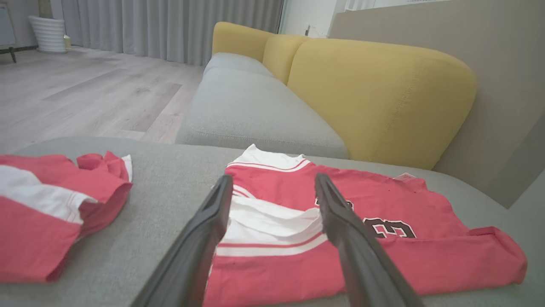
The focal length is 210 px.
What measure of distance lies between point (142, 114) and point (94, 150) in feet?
3.965

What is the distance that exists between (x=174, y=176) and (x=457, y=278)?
1.320ft

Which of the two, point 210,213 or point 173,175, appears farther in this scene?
point 173,175

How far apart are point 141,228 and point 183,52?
3747mm

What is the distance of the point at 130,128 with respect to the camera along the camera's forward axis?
117.4 cm

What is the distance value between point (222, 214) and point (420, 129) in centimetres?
74.3

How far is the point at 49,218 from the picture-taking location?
0.578 feet

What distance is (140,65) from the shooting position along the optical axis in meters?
2.551

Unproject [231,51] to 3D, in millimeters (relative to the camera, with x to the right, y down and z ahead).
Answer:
(-511, -1380, 2568)

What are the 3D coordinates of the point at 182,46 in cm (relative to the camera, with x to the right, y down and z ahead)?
(-139.5, -180.7, 318.9)

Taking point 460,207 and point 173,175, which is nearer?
point 173,175

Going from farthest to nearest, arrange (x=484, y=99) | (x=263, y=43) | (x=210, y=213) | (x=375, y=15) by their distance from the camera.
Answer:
(x=263, y=43), (x=375, y=15), (x=484, y=99), (x=210, y=213)

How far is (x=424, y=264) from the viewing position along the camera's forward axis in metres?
0.248

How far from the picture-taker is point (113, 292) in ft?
0.566

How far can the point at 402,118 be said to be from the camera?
619 mm

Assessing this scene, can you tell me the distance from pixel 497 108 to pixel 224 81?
1.067 meters

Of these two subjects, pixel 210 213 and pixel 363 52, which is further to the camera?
pixel 363 52

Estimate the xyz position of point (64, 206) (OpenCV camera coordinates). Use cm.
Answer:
(-19.3, 4.1, 18.4)

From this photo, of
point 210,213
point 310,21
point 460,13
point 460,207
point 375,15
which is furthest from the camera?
point 310,21

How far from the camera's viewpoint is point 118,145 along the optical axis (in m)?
0.380

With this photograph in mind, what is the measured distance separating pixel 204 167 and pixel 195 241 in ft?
0.985

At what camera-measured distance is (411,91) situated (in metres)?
0.588

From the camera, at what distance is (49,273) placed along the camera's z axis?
155mm
